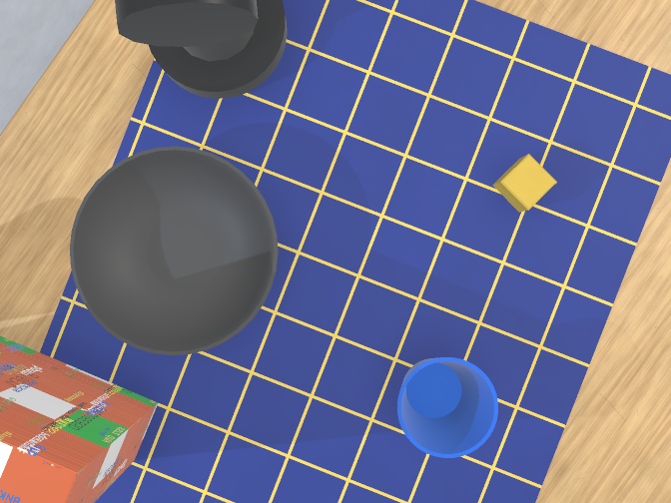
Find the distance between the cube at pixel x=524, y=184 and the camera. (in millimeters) 625
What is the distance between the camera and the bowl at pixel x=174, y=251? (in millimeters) 650
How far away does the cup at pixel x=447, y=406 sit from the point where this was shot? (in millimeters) 652
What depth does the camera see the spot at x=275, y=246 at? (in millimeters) 602
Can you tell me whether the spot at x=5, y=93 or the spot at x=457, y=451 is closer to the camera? spot at x=457, y=451
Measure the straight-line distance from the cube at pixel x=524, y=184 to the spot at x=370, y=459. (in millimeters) 266
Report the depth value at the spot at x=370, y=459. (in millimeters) 655
